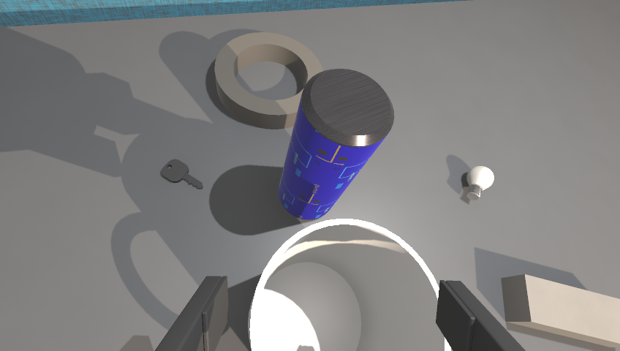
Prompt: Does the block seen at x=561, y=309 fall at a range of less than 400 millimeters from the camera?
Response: Yes

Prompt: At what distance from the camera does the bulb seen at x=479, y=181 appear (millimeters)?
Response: 299

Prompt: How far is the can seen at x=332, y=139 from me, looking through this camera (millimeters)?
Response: 150

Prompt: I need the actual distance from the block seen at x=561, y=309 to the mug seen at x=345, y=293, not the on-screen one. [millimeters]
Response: 183

